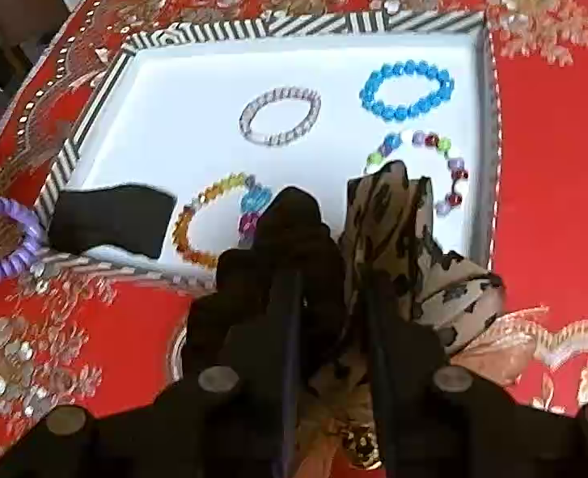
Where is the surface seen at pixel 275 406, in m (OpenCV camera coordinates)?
(-0.003, 0.027, 0.077)

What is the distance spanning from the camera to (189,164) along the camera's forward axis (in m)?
0.377

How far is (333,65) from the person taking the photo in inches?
15.09

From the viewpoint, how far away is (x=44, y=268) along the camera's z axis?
376 mm

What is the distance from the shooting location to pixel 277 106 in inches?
14.93

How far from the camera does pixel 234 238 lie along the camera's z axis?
33.5cm

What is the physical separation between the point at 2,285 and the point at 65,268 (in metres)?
0.075

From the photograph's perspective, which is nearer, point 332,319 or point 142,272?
point 332,319

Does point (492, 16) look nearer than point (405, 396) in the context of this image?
No

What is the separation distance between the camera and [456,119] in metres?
0.328

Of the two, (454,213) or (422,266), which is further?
(454,213)

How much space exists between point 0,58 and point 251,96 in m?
2.239

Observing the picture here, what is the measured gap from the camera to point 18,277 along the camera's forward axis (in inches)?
14.96

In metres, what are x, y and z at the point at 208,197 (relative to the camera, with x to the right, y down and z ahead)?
(-0.062, -0.029, 0.355)

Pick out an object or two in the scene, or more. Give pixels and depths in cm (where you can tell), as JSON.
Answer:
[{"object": "black scrunchie", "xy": [295, 234], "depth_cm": 14.2}, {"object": "leopard-print fabric band", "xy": [396, 226]}, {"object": "tray", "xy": [154, 121], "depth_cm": 41.3}]

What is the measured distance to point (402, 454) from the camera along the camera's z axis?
68mm

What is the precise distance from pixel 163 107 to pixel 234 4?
14.8 centimetres

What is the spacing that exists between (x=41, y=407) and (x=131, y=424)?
30.7 centimetres
